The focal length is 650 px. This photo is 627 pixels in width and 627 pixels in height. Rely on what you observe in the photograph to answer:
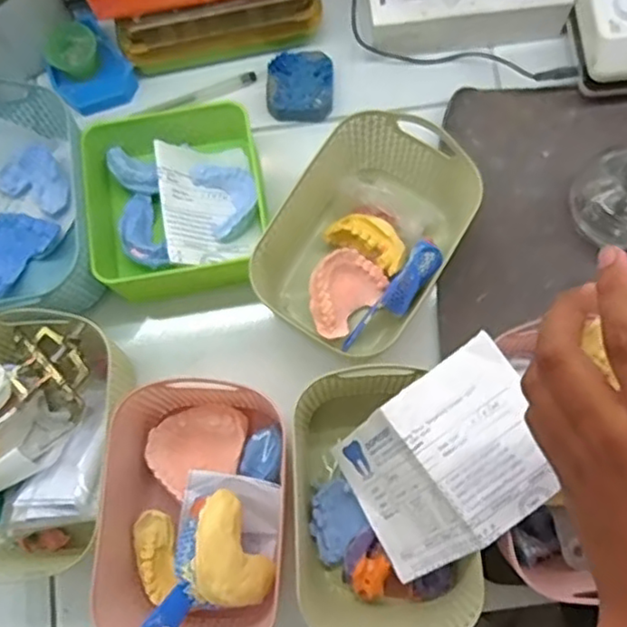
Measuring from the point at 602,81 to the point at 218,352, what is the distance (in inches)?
14.63

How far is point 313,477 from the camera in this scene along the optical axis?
0.494 meters

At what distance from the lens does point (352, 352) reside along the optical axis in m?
0.508

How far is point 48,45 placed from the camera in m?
0.562

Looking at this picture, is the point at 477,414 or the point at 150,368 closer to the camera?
the point at 477,414

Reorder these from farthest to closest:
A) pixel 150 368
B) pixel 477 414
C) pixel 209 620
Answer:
pixel 150 368, pixel 209 620, pixel 477 414

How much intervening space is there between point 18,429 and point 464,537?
32.1 centimetres

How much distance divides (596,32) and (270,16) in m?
0.261

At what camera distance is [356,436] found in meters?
0.462

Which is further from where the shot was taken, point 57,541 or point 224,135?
point 224,135

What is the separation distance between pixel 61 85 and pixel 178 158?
0.458ft

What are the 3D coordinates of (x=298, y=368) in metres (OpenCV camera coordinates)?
(-0.012, 0.043, 0.516)

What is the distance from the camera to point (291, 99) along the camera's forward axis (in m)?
0.551

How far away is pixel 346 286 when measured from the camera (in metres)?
0.512

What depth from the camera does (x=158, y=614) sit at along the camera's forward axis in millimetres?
406

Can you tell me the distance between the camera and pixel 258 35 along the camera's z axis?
0.562 m

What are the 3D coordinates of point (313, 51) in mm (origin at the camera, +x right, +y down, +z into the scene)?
(0, -224, 559)

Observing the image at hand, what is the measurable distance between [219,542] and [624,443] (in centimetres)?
25.9

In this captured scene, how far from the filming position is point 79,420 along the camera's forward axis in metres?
0.478

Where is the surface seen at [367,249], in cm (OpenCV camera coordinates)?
(4.2, -5.0, 50.8)

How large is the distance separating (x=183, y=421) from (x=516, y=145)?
0.351m

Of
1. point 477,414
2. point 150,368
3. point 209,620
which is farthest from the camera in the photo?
point 150,368

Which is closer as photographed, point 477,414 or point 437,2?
point 477,414
